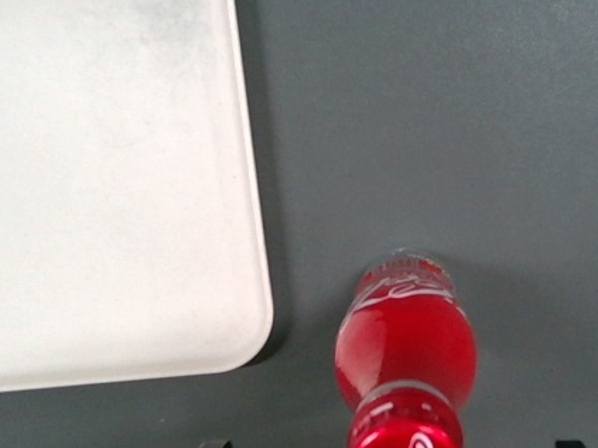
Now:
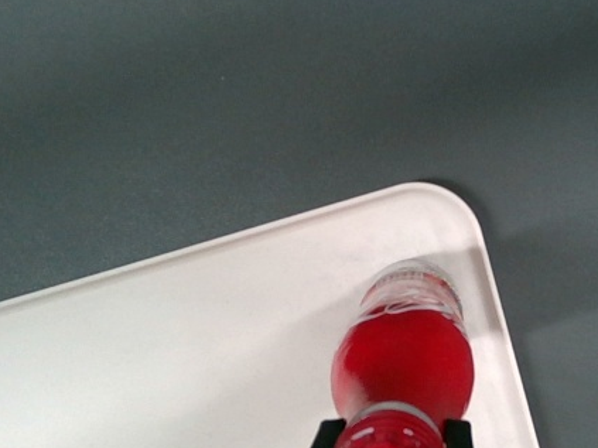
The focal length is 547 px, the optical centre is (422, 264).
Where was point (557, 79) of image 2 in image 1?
out of view
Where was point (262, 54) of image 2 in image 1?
out of view
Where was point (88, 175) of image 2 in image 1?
out of view
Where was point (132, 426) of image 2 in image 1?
out of view
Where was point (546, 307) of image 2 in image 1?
[292, 24]
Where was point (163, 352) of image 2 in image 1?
out of view
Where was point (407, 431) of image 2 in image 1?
moved
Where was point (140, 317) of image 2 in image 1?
out of view
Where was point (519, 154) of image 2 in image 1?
out of view
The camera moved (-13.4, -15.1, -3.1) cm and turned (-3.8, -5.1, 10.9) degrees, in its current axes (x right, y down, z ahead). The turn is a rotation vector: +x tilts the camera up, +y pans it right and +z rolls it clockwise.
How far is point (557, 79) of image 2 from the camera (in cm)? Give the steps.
In image 1: out of view, so can't triangulate
Depth by eye: about 27.7 cm
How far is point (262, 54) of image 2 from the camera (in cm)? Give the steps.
In image 1: out of view, so can't triangulate
Depth by eye: about 27.4 cm
